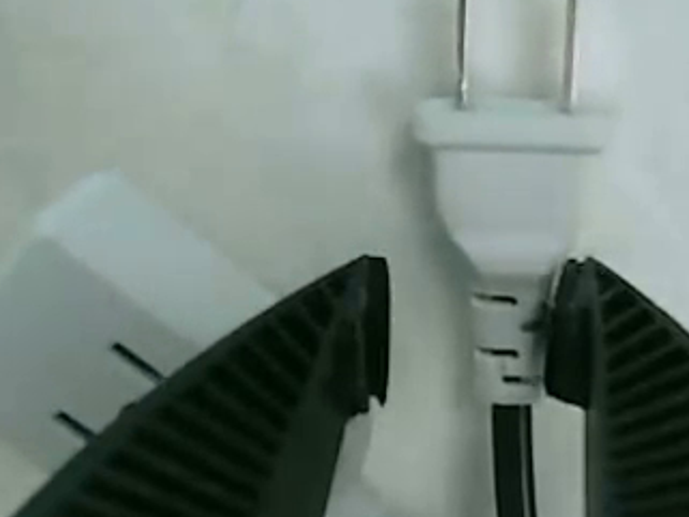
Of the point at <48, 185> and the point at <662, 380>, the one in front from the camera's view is the point at <662, 380>.
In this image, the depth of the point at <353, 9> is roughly 5 in.
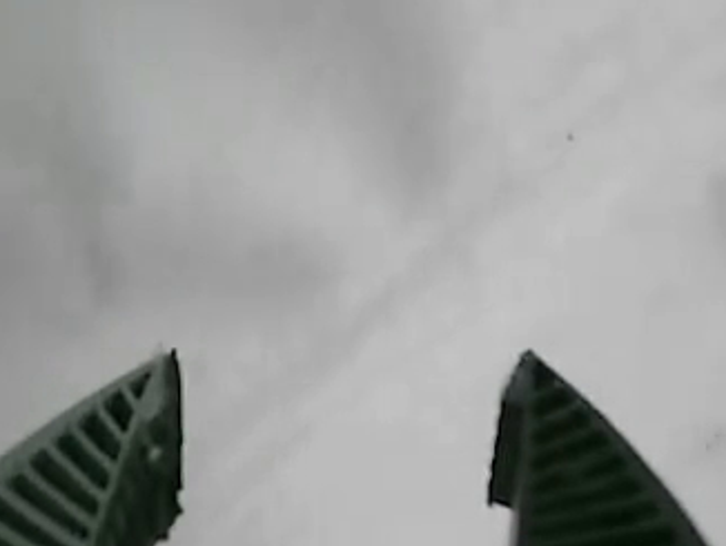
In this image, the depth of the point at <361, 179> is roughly 6 in.
